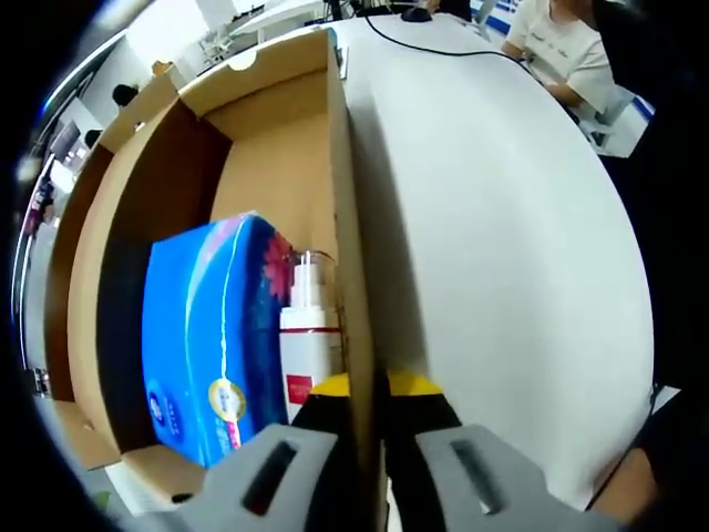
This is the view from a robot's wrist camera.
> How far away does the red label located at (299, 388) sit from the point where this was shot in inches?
about 3.9 in
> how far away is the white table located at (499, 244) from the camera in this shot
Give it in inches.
about 5.5 in
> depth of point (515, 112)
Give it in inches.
about 7.0 in
